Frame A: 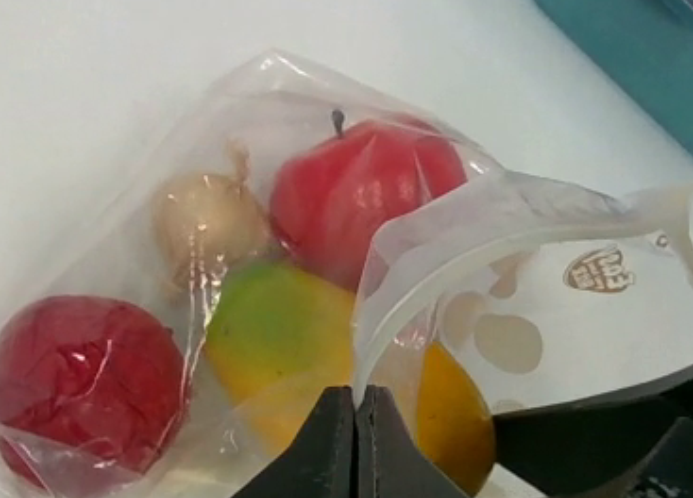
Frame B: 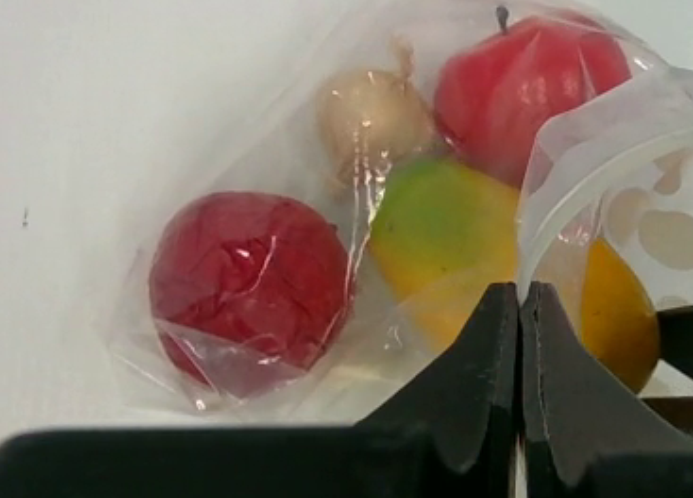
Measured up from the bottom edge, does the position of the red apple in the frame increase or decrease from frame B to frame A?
decrease
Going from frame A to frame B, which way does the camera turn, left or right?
left
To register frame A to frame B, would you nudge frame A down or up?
up
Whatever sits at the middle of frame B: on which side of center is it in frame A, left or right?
left
